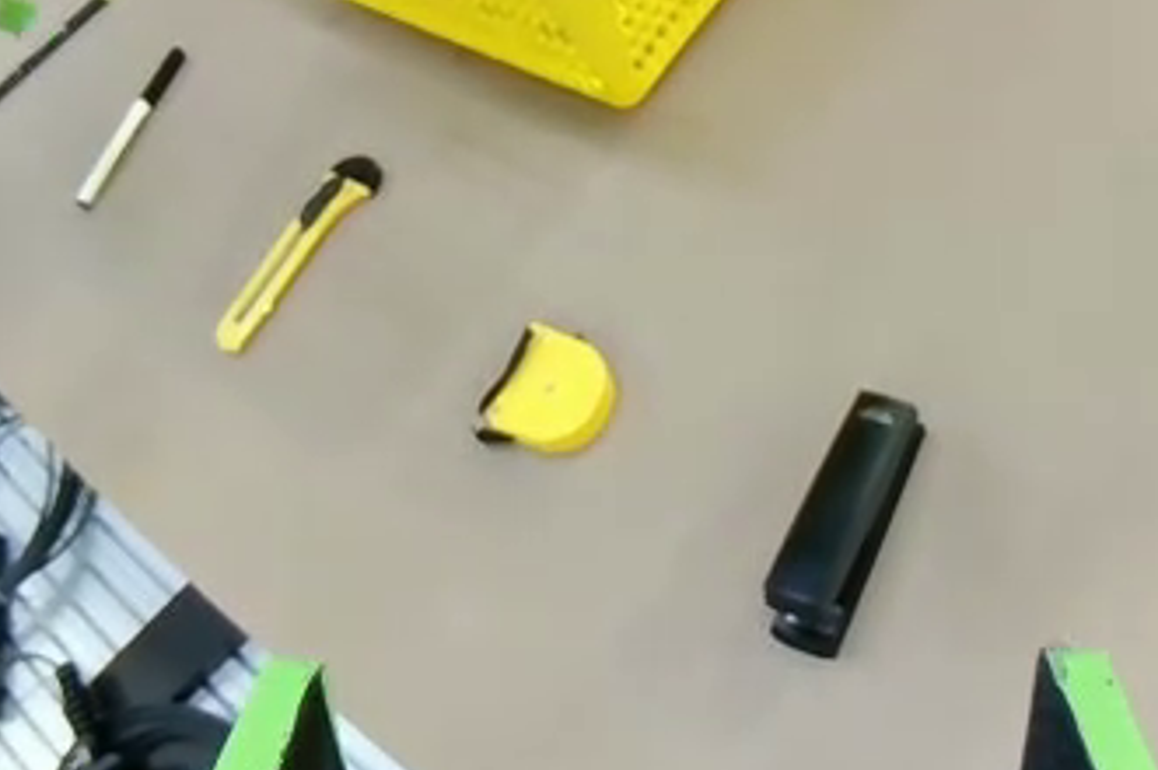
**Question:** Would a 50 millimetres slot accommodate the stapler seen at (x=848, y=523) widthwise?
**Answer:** Yep.

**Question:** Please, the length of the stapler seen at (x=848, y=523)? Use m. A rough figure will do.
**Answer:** About 0.12 metres.

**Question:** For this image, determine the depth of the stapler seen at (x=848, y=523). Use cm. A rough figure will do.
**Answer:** About 54 centimetres.

